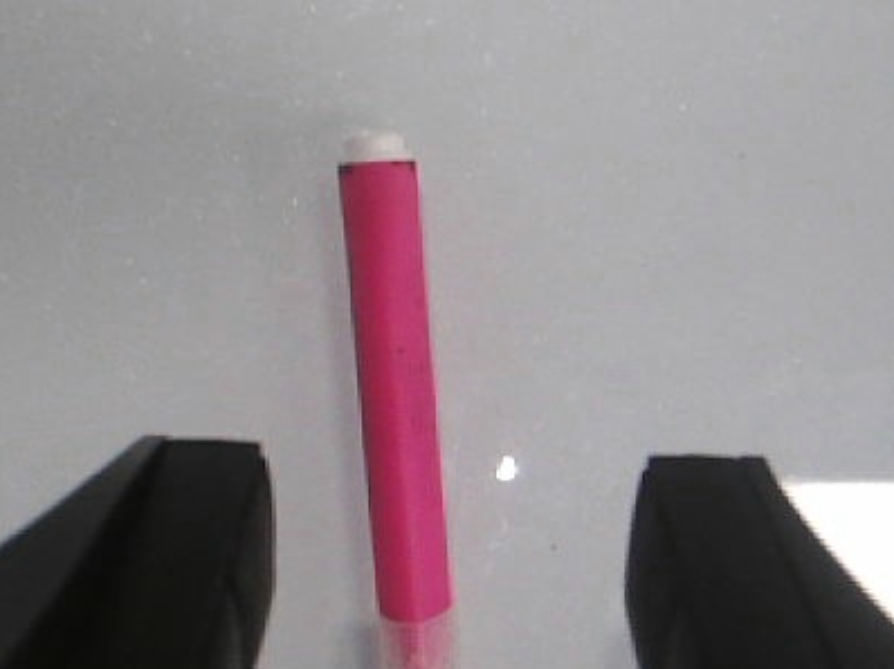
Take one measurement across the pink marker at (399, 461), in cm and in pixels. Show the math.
Physical size ≈ 1.4 cm
Opposite edges: (367, 464), (438, 458)
Apparent size = sqrt((438 - 367)^2 + (464 - 458)^2) = 71 px
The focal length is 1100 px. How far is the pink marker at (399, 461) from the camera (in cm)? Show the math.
Distance from the camera = focal length * physical size / apparent size = 1100 * 1.4 / 71 = 21.7 cm
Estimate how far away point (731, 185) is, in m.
0.231
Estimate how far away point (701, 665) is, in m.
0.084
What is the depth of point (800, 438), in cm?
23.5
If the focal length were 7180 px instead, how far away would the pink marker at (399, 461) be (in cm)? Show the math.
Distance from the camera = focal length * physical size / apparent size = 7180 * 1.4 / 71 = 141.6 cm
